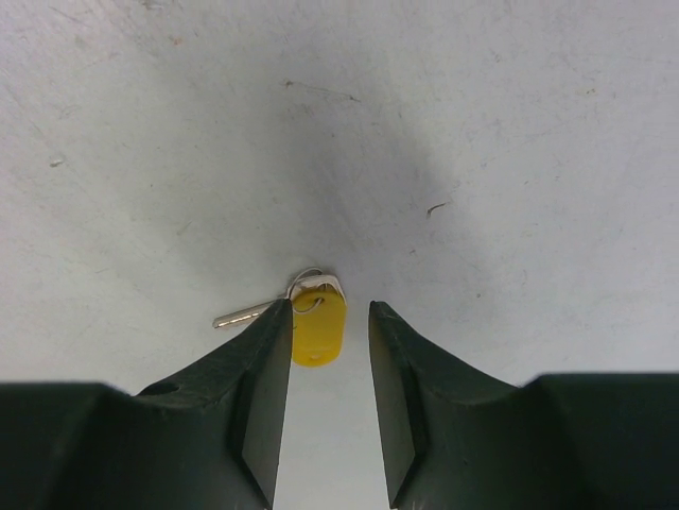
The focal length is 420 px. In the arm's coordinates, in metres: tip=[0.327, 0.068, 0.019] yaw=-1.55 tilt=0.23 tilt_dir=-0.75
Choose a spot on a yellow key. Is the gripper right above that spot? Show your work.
Yellow key: pixel (319, 316)
Spot straight below the gripper: (325, 288)
Offset right in the picture ≈ -0.002 m
Offset up in the picture ≈ -0.014 m
Picture right, in the arm's axes = (cos(yaw), sin(yaw)) = (cos(-1.55), sin(-1.55)) = (0.021, -1.000)
Picture up, in the arm's axes = (-sin(yaw), cos(yaw)) = (1.000, 0.021)
Move = offset right * picture right + offset up * picture up = -0.002 * (0.021, -1.000) + (-0.014) * (1.000, 0.021) = (-0.014, 0.002) m
New position = tip + move = (0.327, 0.068) + (-0.014, 0.002) = (0.313, 0.070) m
Length of the move = sqrt((-0.014)^2 + 0.002^2) = 0.014 m
Lined up (within 0.02 m)? 0.014 < 0.02, so yes
